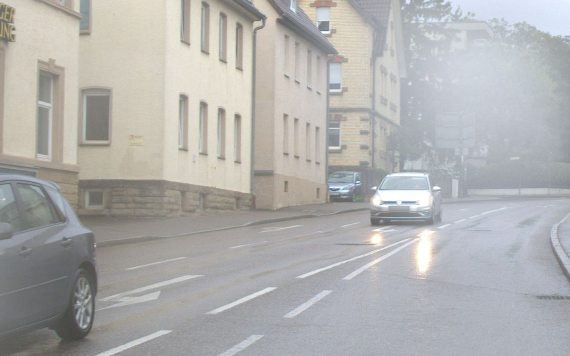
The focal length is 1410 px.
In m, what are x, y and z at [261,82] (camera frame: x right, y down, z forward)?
(-0.82, -3.26, 48.50)

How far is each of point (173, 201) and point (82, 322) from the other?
90.0 ft

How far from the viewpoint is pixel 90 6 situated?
32.7 meters

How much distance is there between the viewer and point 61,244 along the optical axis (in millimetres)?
11622

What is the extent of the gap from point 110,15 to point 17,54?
36.7 feet

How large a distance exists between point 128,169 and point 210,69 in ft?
15.3

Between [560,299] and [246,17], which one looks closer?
[560,299]

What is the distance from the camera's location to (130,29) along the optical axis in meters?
39.6

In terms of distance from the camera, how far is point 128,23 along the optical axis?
39.7 m

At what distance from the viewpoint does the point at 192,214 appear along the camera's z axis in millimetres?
40559

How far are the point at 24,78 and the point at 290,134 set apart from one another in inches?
965

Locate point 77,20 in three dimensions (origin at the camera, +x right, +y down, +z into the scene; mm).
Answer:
(-4664, -3511, 31883)

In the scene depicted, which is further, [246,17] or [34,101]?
[246,17]

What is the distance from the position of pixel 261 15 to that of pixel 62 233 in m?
36.8

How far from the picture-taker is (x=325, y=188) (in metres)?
59.1

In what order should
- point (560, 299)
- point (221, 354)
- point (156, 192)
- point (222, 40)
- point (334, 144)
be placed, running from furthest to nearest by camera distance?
point (334, 144) > point (222, 40) > point (156, 192) > point (560, 299) > point (221, 354)

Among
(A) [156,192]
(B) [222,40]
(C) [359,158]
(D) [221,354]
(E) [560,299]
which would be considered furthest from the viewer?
(C) [359,158]

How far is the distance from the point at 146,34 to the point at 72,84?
805cm

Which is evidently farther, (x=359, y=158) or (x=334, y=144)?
(x=359, y=158)

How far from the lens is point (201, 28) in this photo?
41595mm

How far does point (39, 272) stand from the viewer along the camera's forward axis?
11.0 m

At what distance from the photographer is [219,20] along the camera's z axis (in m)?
43.7

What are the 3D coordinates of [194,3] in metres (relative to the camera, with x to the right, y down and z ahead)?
(-2.66, -5.07, 41.47)
